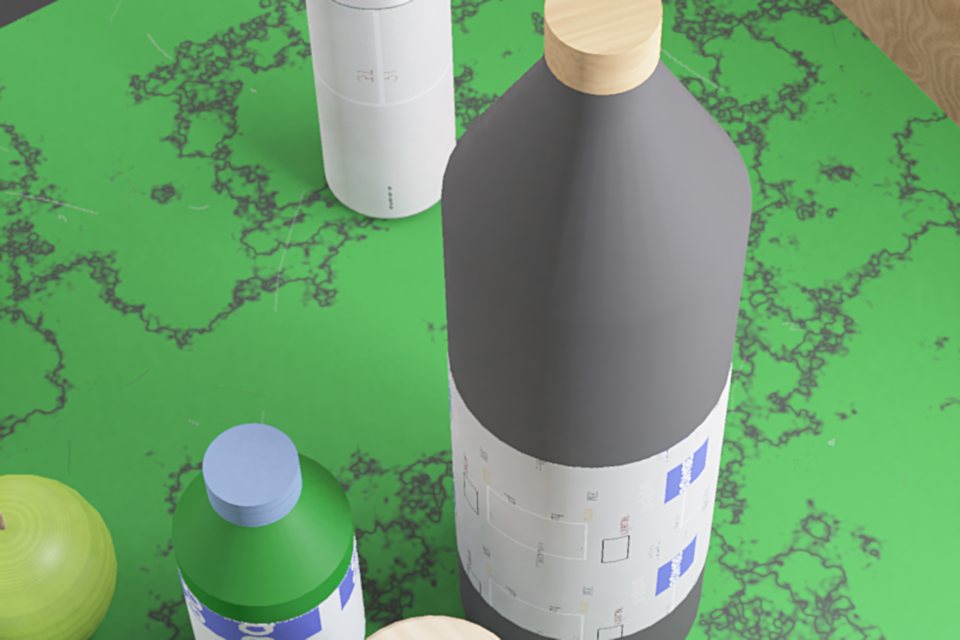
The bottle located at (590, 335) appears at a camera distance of 661 mm.
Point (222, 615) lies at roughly 782 mm from the camera.
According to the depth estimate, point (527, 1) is 1030 mm from the camera.
